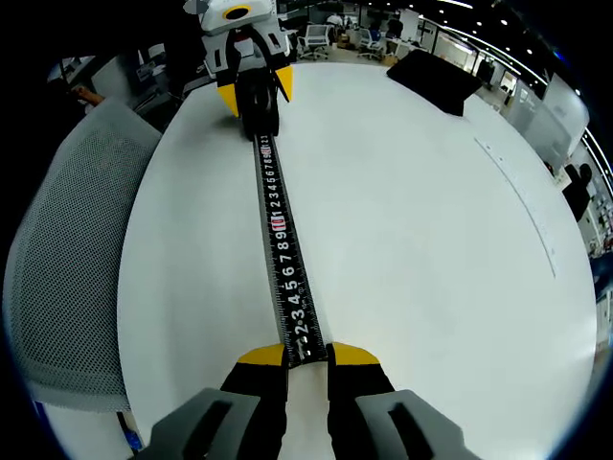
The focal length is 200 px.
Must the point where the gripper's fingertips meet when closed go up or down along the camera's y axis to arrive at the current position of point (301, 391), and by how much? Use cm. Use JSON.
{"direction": "down", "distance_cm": 3.8}

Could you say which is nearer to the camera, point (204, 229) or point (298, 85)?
point (204, 229)

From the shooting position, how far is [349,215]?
0.558ft

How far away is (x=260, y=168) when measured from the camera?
0.188 metres

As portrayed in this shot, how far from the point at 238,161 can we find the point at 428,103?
37.8 centimetres

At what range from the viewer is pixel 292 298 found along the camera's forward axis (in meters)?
0.126

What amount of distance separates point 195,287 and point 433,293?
0.635 feet

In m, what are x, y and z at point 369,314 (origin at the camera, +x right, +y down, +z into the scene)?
(0.044, 0.051, 0.134)

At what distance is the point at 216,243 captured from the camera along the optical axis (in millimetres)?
162

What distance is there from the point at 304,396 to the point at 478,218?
0.791 feet

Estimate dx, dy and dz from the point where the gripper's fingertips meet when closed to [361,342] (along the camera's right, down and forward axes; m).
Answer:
(0.033, 0.007, 0.001)

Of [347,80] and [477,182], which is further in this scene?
[347,80]

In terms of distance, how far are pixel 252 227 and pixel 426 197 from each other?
0.562 feet

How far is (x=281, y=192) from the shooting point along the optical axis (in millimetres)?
174

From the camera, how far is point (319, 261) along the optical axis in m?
0.153

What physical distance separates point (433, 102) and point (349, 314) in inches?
17.71

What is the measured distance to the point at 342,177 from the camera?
0.189 metres

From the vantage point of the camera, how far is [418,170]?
7.65 inches

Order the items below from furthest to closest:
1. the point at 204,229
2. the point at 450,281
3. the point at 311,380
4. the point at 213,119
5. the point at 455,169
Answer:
the point at 213,119
the point at 455,169
the point at 204,229
the point at 450,281
the point at 311,380

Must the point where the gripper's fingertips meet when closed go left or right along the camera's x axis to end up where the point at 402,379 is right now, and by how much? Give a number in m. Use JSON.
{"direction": "right", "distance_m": 0.065}

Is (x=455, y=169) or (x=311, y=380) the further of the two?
(x=455, y=169)

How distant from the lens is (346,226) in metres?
0.165

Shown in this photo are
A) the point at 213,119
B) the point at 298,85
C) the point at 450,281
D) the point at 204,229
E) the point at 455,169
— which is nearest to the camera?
the point at 450,281

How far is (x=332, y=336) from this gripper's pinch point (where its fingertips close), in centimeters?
1.3

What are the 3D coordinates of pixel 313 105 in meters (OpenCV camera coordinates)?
(0.008, -0.212, 0.261)

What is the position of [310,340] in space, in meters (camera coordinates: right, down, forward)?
(0.001, 0.057, 0.110)

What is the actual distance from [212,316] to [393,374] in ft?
0.463
